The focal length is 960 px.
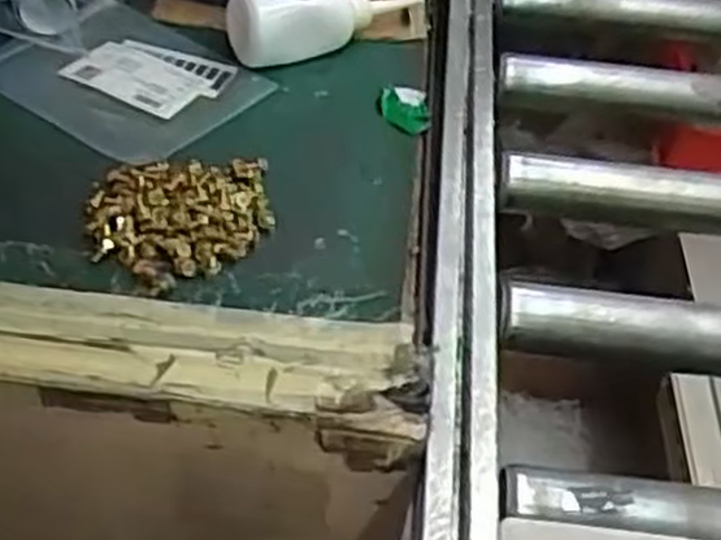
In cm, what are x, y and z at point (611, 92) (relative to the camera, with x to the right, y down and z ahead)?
(23.0, -16.3, 87.8)

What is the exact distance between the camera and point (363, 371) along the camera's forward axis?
549mm

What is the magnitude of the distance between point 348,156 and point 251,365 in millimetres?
221

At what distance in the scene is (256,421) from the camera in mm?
539

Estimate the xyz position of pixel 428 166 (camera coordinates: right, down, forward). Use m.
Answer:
(0.050, -0.076, 0.702)

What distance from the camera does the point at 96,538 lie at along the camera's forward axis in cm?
63.7

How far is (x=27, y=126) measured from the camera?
0.707m

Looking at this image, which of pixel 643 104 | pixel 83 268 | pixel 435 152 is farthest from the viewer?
pixel 643 104

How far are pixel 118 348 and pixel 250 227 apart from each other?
12.2 centimetres

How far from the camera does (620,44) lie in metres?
1.007

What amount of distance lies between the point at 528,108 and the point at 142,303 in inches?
18.14

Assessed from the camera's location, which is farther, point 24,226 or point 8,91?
point 8,91

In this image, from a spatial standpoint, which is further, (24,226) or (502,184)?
(502,184)

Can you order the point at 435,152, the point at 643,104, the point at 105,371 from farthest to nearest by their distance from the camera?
the point at 643,104, the point at 435,152, the point at 105,371

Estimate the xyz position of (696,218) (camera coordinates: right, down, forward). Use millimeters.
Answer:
(266, -41, 763)

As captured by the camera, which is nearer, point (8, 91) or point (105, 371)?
point (105, 371)

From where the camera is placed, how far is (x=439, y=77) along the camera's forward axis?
831 millimetres

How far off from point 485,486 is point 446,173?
260 mm

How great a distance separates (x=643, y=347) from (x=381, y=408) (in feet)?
0.714

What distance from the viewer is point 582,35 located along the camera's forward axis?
3.293 ft

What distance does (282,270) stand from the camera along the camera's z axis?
61.2cm

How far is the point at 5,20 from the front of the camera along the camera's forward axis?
0.774 meters

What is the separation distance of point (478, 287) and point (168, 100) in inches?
11.27
